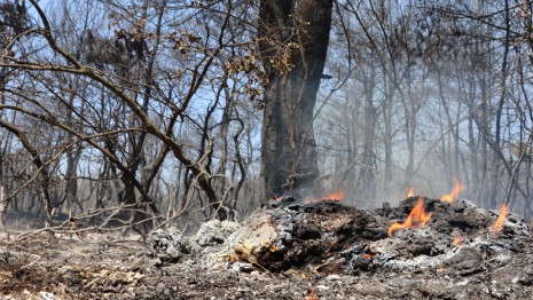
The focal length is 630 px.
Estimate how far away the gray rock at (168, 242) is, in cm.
486.3
